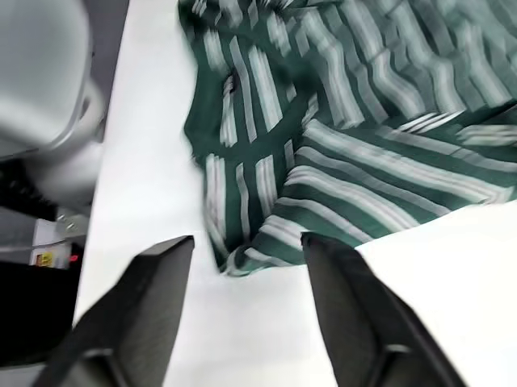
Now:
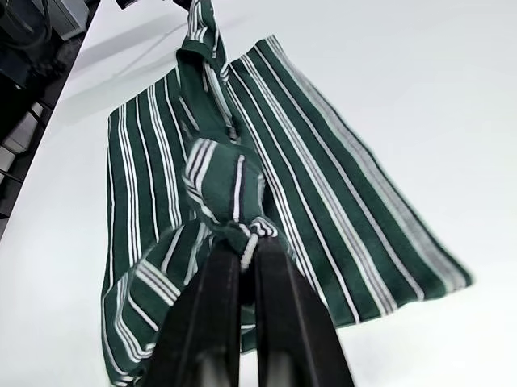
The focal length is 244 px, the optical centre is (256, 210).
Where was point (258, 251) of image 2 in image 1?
on the gripper
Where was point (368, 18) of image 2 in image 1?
out of view
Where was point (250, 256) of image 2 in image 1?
moved
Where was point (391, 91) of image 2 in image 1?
out of view
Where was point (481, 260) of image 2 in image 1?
out of view
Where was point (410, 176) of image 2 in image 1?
out of view
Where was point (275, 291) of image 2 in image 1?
on the gripper
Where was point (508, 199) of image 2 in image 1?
out of view
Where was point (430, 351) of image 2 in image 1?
out of view
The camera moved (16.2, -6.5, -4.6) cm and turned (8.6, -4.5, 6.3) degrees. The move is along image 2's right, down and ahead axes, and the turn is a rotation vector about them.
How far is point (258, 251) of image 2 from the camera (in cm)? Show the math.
Match in image 1: it moves with the camera, so can't triangulate
Depth by eye ~ 7.7 cm
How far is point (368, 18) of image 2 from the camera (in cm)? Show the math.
Match in image 1: out of view, so can't triangulate
Depth by eye ~ 27.5 cm
